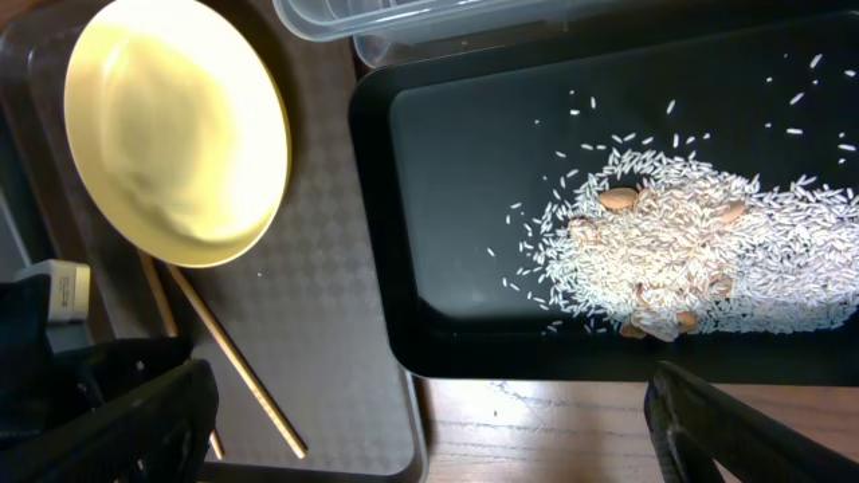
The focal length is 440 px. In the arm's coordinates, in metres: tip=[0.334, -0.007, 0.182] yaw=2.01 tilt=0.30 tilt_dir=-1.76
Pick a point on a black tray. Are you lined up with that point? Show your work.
Black tray: at (454, 149)
Going straight down, the gripper lands at: (501, 221)
Offset right in the picture ≈ -0.031 m
Offset up in the picture ≈ 0.044 m
Picture right, in the arm's axes = (cos(yaw), sin(yaw)) = (cos(2.01), sin(2.01)) = (-0.425, 0.905)
Picture up, in the arm's axes = (-sin(yaw), cos(yaw)) = (-0.905, -0.425)
Move = offset right · picture right + offset up · picture up = -0.031 · (-0.425, 0.905) + 0.044 · (-0.905, -0.425) = (-0.027, -0.047) m
Target = tip + move = (0.334, -0.007) + (-0.027, -0.047) = (0.307, -0.054) m
Distance to move = √((-0.027)² + (-0.047)²) = 0.054 m
Lined up (within 0.02 m)? 0.054 ≥ 0.02, so no
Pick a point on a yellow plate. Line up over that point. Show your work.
Yellow plate: at (177, 133)
Going straight down, the gripper lands at: (501, 221)
Offset right in the picture ≈ -0.236 m
Offset up in the picture ≈ 0.052 m
Picture right, in the arm's axes = (cos(yaw), sin(yaw)) = (cos(2.01), sin(2.01)) = (-0.425, 0.905)
Picture up, in the arm's axes = (-sin(yaw), cos(yaw)) = (-0.905, -0.425)
Move = offset right · picture right + offset up · picture up = -0.236 · (-0.425, 0.905) + 0.052 · (-0.905, -0.425) = (0.053, -0.236) m
Target = tip + move = (0.334, -0.007) + (0.053, -0.236) = (0.387, -0.243) m
Distance to move = √(0.053² + (-0.236)²) = 0.242 m
Lined up before the move (within 0.02 m)? 0.242 ≥ 0.02, so no
